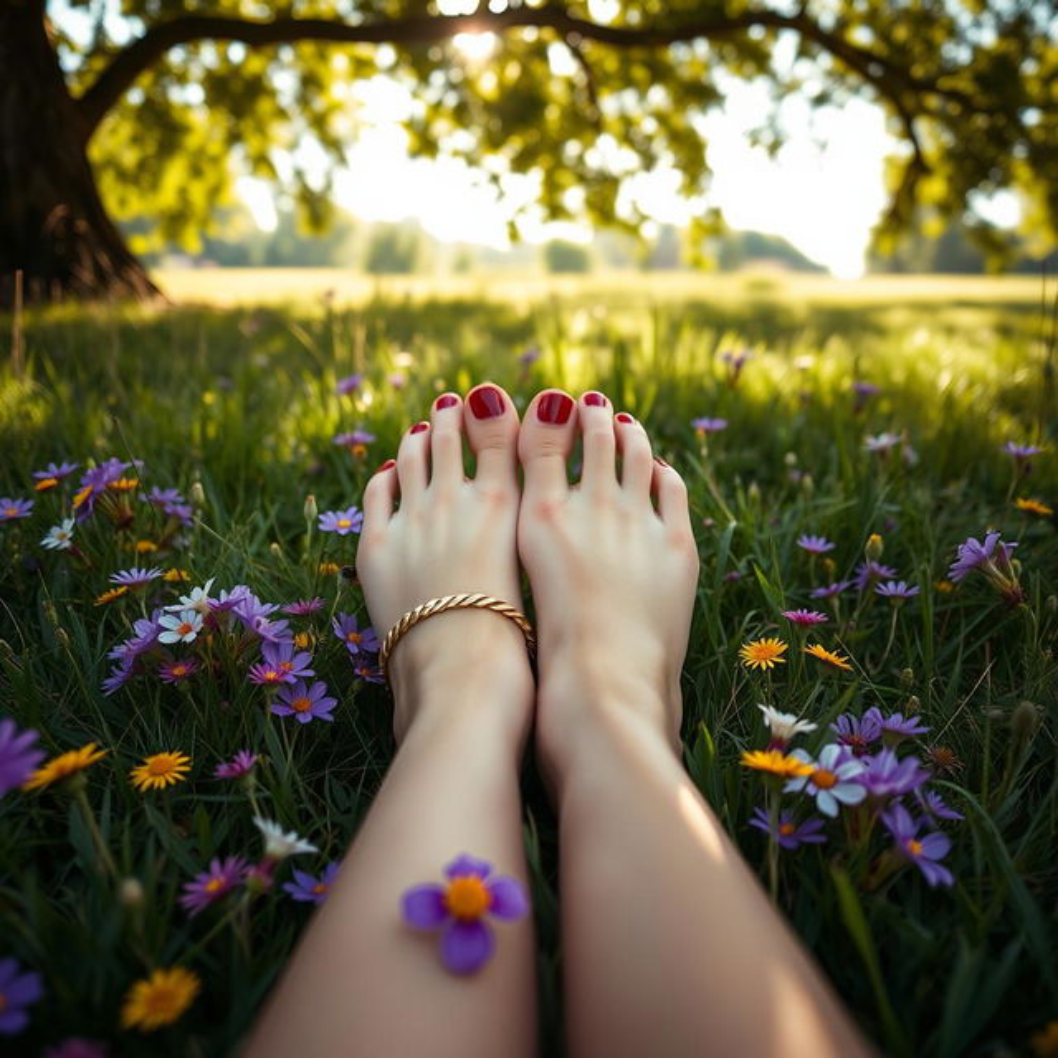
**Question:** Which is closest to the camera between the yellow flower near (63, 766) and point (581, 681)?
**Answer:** The yellow flower near (63, 766) is closer.

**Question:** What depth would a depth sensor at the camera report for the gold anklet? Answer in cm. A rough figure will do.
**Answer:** Close to 51 cm.

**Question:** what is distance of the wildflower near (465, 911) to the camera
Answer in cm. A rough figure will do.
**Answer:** The camera is 33 cm from the wildflower near (465, 911).

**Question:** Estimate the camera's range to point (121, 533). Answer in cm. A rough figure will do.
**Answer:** Somewhere near 54 cm.

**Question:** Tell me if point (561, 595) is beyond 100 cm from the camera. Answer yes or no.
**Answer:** no

